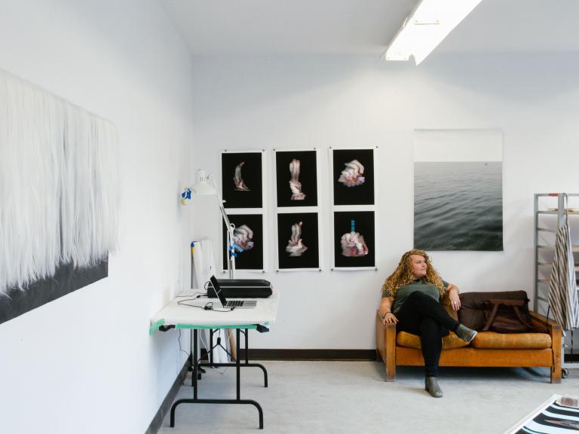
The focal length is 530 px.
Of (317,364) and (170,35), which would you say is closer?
(170,35)

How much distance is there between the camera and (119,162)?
2457mm

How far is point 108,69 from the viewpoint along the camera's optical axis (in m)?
2.42

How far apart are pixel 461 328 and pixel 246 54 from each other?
9.62ft

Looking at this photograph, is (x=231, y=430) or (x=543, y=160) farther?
(x=543, y=160)

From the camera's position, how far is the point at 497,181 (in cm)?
480

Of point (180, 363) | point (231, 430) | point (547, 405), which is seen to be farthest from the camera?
point (180, 363)

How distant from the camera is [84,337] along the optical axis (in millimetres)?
2094

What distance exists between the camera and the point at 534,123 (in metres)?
4.81

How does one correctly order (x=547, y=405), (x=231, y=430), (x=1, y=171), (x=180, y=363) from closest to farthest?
(x=1, y=171) < (x=547, y=405) < (x=231, y=430) < (x=180, y=363)

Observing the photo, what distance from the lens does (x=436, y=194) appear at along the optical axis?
15.7 ft

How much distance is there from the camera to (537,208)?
4776 millimetres

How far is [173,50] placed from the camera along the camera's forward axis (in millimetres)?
3897

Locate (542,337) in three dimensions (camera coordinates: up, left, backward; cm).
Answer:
(-94, -197, -425)

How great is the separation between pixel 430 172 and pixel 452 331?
4.66 ft

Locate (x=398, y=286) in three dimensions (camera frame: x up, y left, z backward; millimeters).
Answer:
(-591, -922, -4564)

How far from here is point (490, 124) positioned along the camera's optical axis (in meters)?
4.81

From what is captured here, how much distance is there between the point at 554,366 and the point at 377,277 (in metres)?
1.53

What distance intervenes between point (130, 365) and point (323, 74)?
310 cm

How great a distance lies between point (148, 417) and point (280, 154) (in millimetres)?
2506

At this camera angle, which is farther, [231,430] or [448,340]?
[448,340]

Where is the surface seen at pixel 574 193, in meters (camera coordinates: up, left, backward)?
(0.21, -2.51, -4.82)

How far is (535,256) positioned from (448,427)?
6.59 feet
